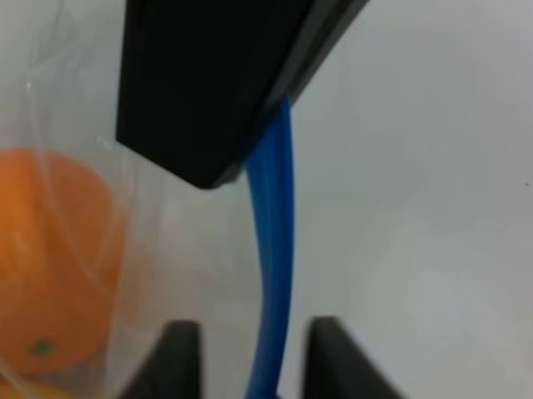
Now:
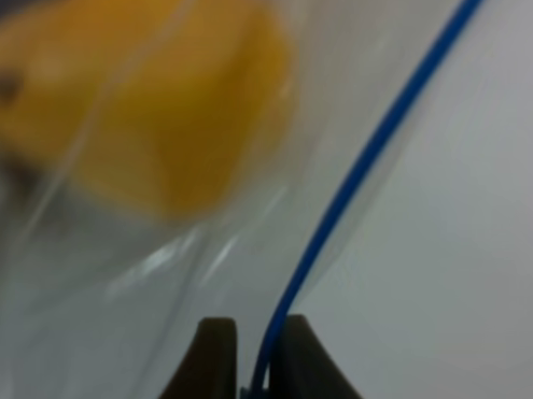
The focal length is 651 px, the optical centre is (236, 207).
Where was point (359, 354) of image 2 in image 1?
out of view
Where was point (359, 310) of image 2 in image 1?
out of view
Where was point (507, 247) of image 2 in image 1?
out of view
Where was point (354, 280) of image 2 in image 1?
out of view
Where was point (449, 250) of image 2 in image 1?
out of view
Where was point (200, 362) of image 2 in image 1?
on the gripper
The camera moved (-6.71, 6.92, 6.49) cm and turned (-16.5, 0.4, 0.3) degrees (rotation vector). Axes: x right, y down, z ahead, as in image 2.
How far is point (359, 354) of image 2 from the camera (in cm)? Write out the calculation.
Same point in image 1: out of view, so can't triangulate
Estimated depth ≈ 18.2 cm
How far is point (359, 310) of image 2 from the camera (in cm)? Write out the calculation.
Same point in image 1: out of view, so can't triangulate
Estimated depth ≈ 18.1 cm
